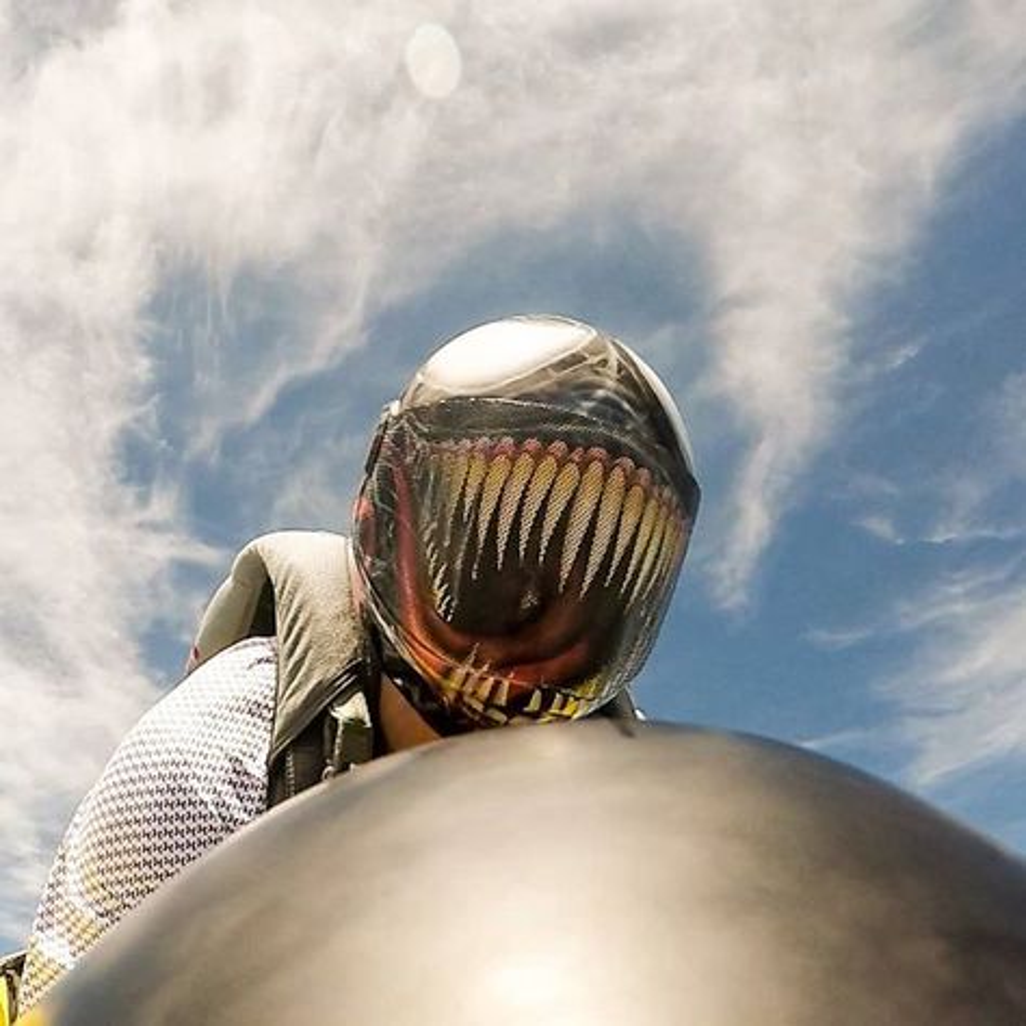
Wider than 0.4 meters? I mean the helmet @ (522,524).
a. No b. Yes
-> a
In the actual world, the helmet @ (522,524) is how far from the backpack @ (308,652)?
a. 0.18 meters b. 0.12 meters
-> a
